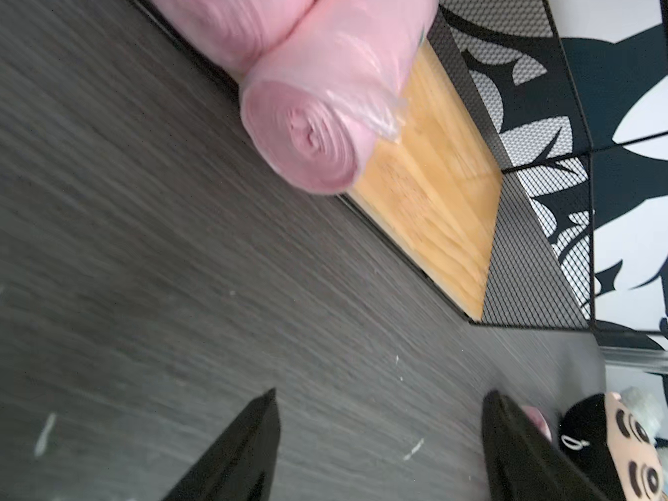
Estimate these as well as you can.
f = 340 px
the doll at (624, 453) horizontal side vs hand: right
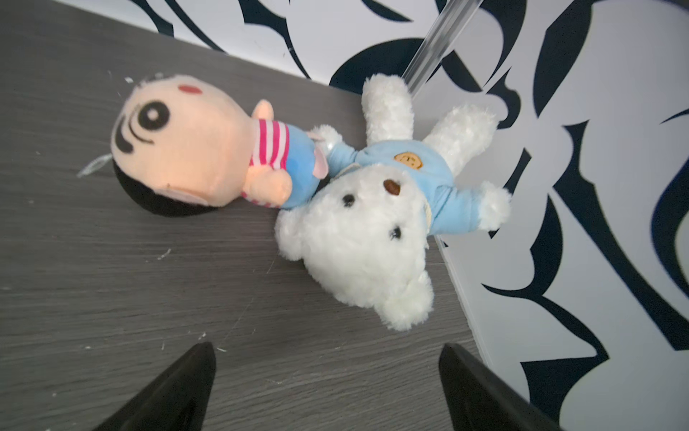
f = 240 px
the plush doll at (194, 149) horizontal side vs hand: left
